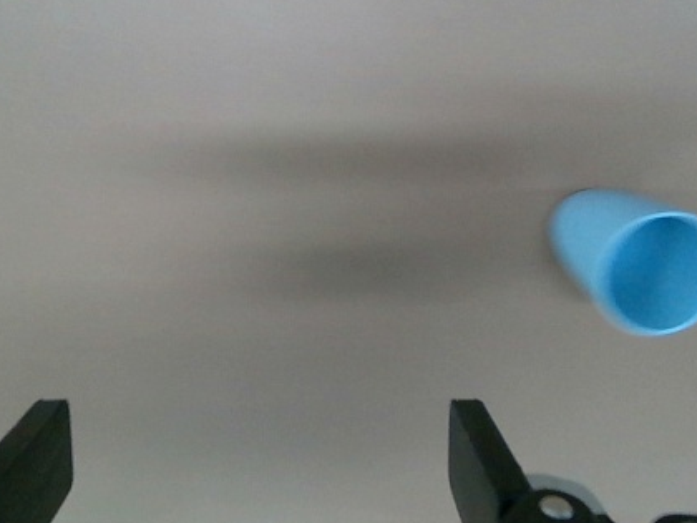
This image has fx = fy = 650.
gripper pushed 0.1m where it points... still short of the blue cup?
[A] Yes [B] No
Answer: [A] Yes
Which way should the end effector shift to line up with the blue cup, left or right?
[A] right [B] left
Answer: [A] right
